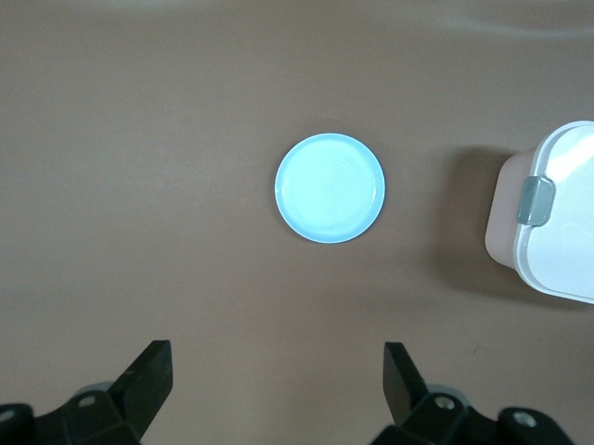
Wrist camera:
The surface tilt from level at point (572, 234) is 1°.
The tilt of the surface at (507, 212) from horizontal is 81°.
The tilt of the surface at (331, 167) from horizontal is 1°.
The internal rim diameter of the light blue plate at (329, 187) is 0.169 meters.
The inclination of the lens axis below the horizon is 87°.
